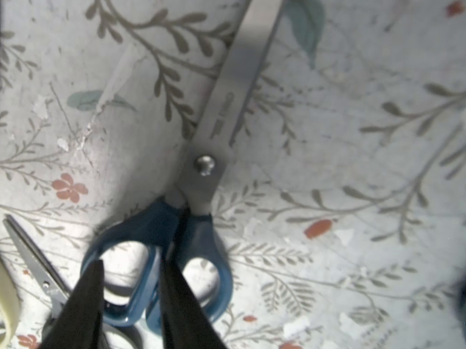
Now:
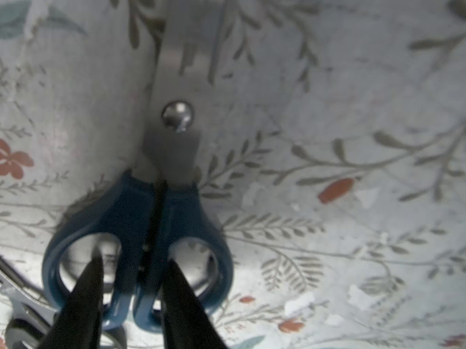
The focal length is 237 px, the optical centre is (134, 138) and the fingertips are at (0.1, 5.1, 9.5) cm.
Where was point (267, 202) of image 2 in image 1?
[264, 233]
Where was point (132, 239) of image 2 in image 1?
[156, 250]
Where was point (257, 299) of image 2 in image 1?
[258, 319]
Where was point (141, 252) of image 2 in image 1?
[162, 262]
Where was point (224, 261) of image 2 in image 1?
[224, 275]
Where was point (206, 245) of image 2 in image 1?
[214, 264]
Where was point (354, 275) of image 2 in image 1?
[342, 303]
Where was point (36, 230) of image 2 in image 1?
[81, 243]
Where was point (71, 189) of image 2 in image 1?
[112, 213]
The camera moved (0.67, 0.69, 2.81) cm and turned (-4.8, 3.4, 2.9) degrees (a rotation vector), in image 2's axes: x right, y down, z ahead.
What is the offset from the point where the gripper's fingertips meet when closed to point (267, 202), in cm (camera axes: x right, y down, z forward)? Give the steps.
In image 1: (264, 233)
Lens distortion: small
Corrected for the turn = (264, 233) rotated by (4.8, -3.4, -2.9) degrees = (247, 202)
Parallax in x = 247 - 267 = -20 px
Pixels from centre = 247 - 134 = 113 px
Depth = (focal length * move right - pixels from centre * move ahead) / parallax = (237 * 0.67 - 113 * 2.81) / (-20) = (158.79 - 317.53) / (-20) = -158.74 / (-20) = 7.9 cm
Right of the camera ≈ 4.5 cm
Down from the camera ≈ 2.0 cm
From the fingertips = (right, down, depth) - fingertips = (4.5, 2.0, 7.9) - (0.1, 5.1, 9.5) = (4.4, -3.1, -1.6) cm
Between the fingers? no
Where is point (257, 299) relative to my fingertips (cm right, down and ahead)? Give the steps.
In image 1: (258, 319)
Lens distortion: small, but non-square pixels can throw off triangulation
Depth by eye ≈ 10.4 cm
Right of the camera ≈ 5.4 cm
Down from the camera ≈ 6.6 cm
From the fingertips = (right, down, depth) - fingertips = (5.4, 6.6, 10.4) - (0.1, 5.1, 9.5) = (5.3, 1.5, 0.9) cm
Between the fingers? no
